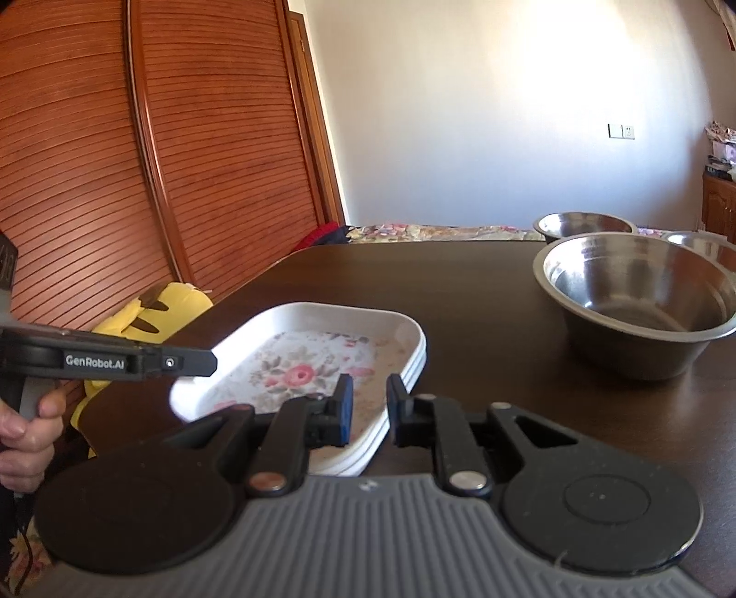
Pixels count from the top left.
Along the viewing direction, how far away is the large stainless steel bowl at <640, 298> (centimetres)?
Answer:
About 23.4 cm
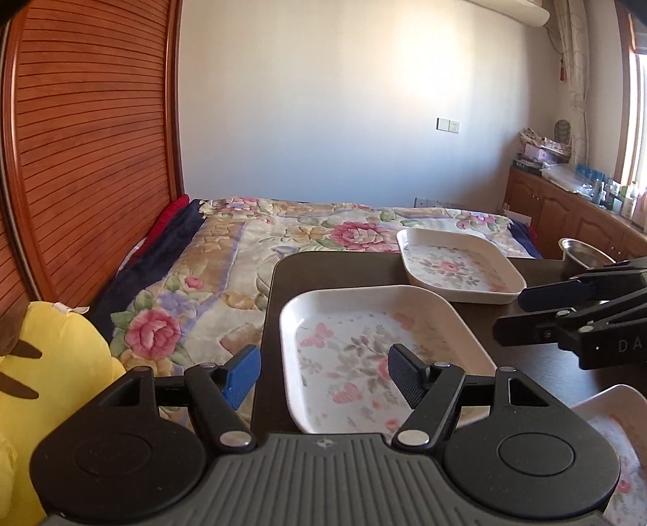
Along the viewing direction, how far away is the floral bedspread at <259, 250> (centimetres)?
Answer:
About 87.4 cm
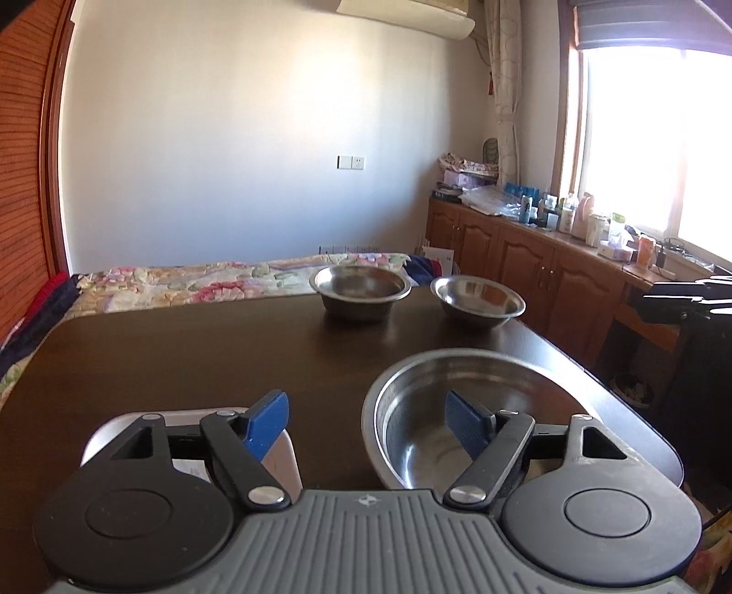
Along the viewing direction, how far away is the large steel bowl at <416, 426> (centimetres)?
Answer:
About 26.2 cm
